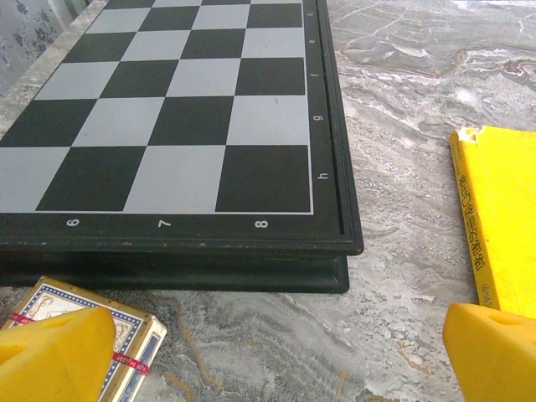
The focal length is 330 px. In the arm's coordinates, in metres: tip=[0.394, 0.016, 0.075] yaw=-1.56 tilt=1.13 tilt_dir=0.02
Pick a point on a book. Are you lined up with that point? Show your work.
Book: at (494, 158)
Where the gripper would land, going straight down: (278, 371)
Offset right in the picture ≈ 0.126 m
Offset up in the picture ≈ 0.108 m
Picture right, in the arm's axes = (cos(yaw), sin(yaw)) = (cos(-1.56), sin(-1.56)) = (0.011, -1.000)
Picture up, in the arm's axes = (-sin(yaw), cos(yaw)) = (1.000, 0.011)
Move = offset right × picture right + offset up × picture up = 0.126 × (0.011, -1.000) + 0.108 × (1.000, 0.011) = (0.109, -0.125) m
Goal = tip + move = (0.394, 0.016) + (0.109, -0.125) = (0.503, -0.109) m
Distance to move = √(0.109² + (-0.125)²) = 0.166 m
Lined up (within 0.02 m)? 0.166 ≥ 0.02, so no
